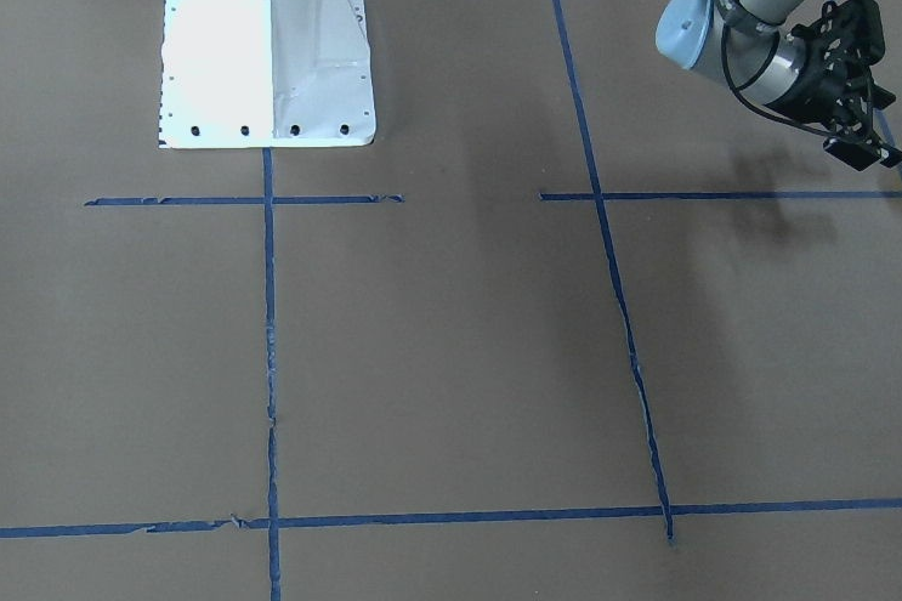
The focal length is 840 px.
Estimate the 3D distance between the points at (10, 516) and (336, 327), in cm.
39.1
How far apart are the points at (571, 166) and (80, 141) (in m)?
0.603
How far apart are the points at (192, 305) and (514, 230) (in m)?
0.389
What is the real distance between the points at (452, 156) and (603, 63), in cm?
27.1
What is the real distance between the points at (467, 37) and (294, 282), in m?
0.456
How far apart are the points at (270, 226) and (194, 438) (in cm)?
27.6
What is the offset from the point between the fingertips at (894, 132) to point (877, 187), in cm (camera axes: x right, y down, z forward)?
2.4, 4.5, 6.8
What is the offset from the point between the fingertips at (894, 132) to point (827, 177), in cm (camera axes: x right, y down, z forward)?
-3.6, 3.2, 7.1
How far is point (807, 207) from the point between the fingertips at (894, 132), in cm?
11.6
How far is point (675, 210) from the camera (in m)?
1.018
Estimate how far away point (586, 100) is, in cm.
108.1
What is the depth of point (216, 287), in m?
0.944
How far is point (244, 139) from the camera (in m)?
1.016
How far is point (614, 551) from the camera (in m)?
0.839
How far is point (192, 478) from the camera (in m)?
0.850
